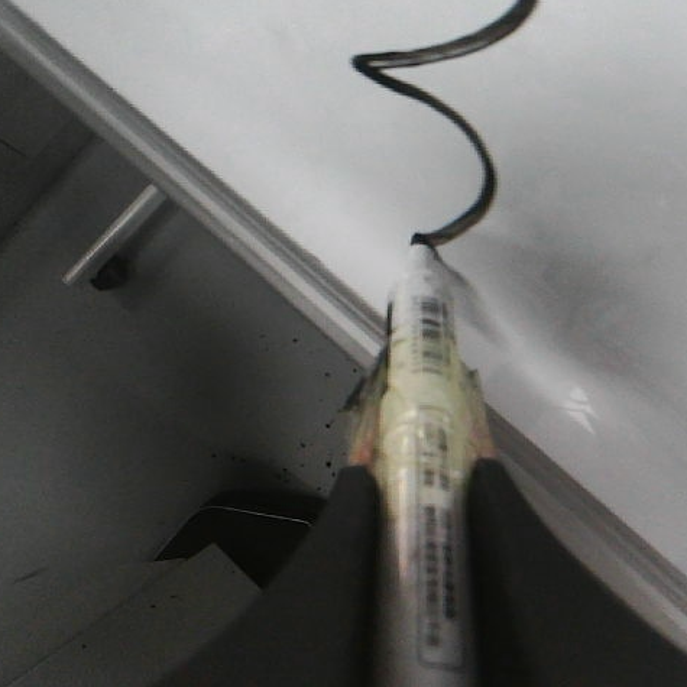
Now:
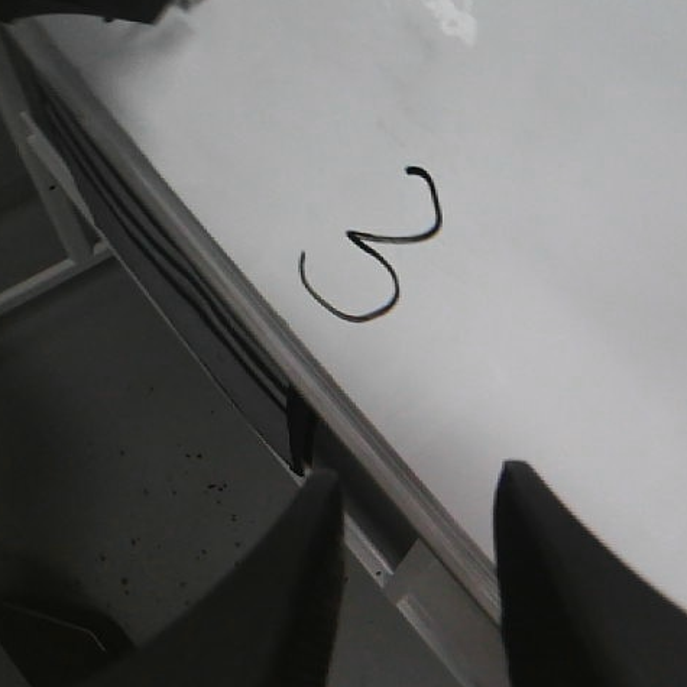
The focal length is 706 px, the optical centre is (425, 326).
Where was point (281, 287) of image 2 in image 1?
[285, 196]
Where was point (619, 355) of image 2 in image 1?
out of view
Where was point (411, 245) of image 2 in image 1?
[486, 51]
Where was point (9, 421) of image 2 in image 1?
[182, 329]
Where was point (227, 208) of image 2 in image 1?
[162, 71]
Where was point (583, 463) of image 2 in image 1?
out of view
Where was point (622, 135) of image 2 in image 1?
out of view
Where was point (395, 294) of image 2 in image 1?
[483, 174]
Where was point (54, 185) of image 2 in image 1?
hidden
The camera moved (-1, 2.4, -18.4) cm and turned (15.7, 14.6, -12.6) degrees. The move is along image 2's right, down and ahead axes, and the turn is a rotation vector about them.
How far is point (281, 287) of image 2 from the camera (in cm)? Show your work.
Match in image 1: (285, 196)
Lens distortion: small
With the camera's turn undone = (285, 196) rotated by (-15.7, -14.6, 12.6) degrees = (102, 338)
Shift in x = 102 − 281 = -179 px
Pixels from centre = 102 − 425 = -323 px
Depth = (focal length × move right − pixels from centre × move ahead) ÷ shift = (706 × (-1) − (-323) × (-18.4)) ÷ (-179) = (-706 − 5943.2) ÷ (-179) = -6649.2 ÷ (-179) = 37.1 cm
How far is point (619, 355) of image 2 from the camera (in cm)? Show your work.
Match in image 1: out of view, so can't triangulate
Estimated depth ≈ 28.8 cm
